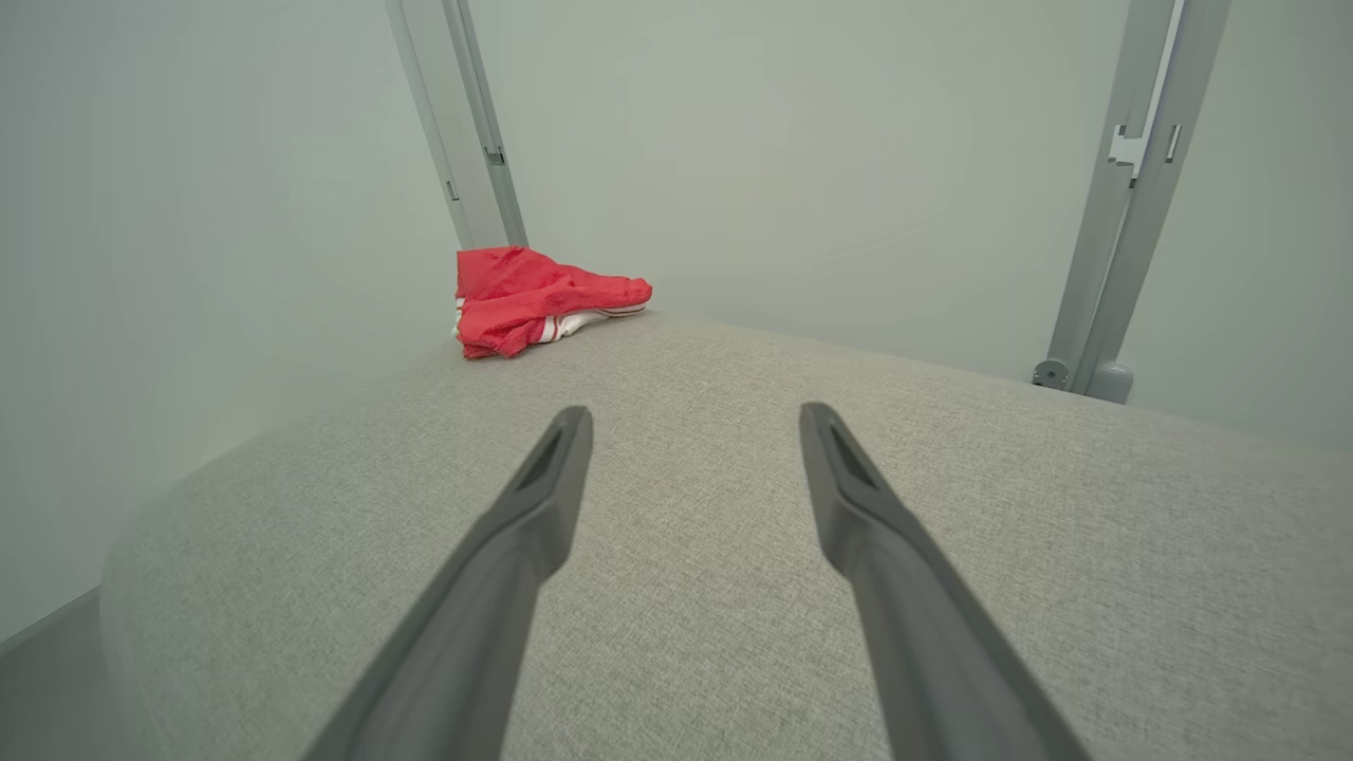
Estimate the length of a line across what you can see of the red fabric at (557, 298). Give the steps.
Physical span ≈ 19.9 cm
Edge pixels: (463, 304), (650, 294)
Span in the image = √((650 − 463)² + (304 − 294)²) = 187 px
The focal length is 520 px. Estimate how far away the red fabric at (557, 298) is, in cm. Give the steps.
Distance from the camera = focal length × physical span ÷ span in the image = 520 × 19.9 ÷ 187 = 55.3 cm
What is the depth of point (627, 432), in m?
0.363
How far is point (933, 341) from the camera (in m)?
0.712
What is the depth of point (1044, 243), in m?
0.585
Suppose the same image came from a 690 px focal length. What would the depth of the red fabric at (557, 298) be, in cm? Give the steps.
Distance from the camera = focal length × physical span ÷ span in the image = 690 × 19.9 ÷ 187 = 73.4 cm
